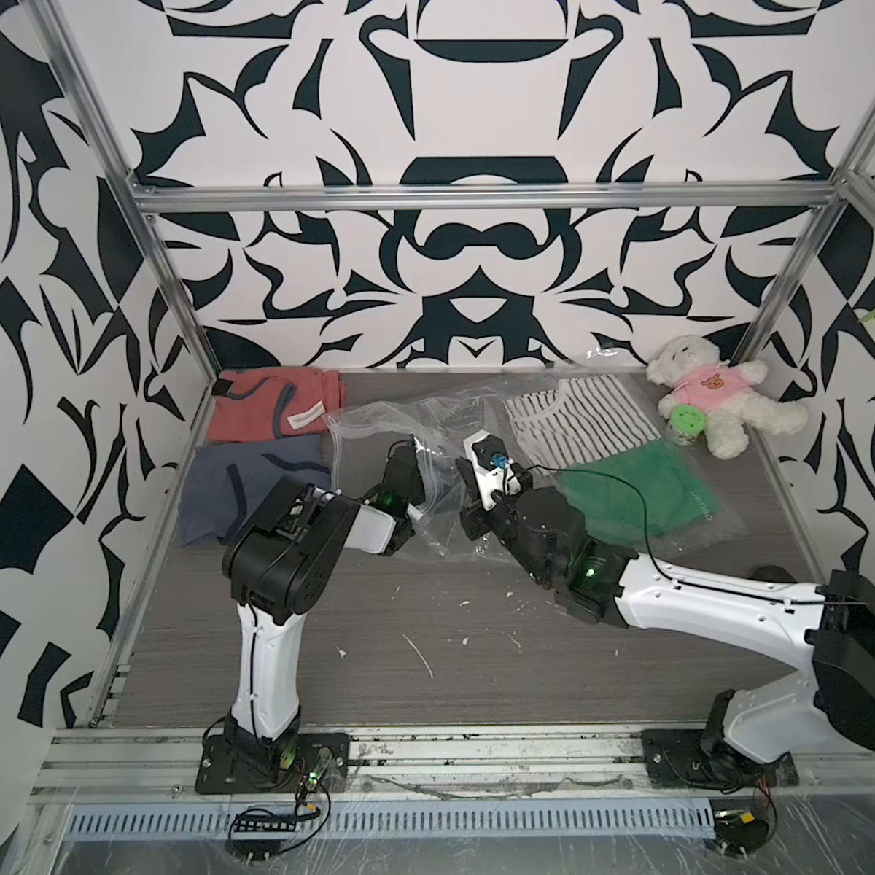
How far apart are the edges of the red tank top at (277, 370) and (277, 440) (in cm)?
17.7
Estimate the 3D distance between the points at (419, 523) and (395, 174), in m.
0.58
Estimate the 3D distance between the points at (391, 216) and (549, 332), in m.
0.41
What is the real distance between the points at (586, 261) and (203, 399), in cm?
87.5
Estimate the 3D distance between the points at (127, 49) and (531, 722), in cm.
163.0
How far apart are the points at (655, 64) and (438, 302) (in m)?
0.53
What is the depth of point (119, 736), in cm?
78.2
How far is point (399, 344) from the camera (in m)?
1.22
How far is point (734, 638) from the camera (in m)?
0.50
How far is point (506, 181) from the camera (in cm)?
93.3
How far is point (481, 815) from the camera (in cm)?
72.0
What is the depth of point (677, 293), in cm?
111.4
